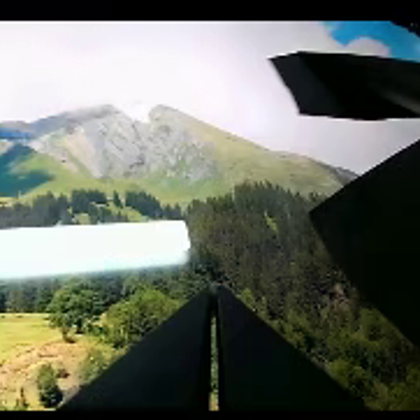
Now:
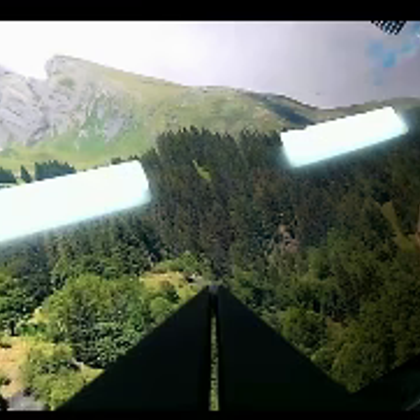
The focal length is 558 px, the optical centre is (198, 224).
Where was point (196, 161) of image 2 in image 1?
[266, 212]
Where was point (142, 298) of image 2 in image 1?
hidden
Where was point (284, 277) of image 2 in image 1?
[335, 331]
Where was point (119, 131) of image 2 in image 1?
[202, 177]
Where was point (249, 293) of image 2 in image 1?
[301, 339]
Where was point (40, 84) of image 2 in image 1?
[143, 127]
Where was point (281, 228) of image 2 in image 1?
[337, 286]
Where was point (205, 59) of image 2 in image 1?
[286, 127]
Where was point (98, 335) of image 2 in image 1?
hidden
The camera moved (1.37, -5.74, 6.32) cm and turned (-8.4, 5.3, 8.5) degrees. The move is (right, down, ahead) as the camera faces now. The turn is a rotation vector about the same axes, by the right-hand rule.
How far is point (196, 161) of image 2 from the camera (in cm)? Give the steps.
Same point in image 1: (266, 212)
Lens distortion: small
With the camera's turn undone = (266, 212) rotated by (8.4, -5.3, -8.5) degrees = (206, 124)
Parallax in y = 124 - 161 = -37 px
Pixels from centre = 124 - 224 = -100 px
Depth = (focal length * move down - pixels from centre * move ahead) / parallax = (558 * (-5.74) - (-100) * 6.32) / (-37) = (-3202.92 - (-632)) / (-37) = -2570.92 / (-37) = 69.5 cm
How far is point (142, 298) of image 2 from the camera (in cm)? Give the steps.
Same point in image 1: hidden, so can't triangulate
Estimated depth ≈ 60.6 cm
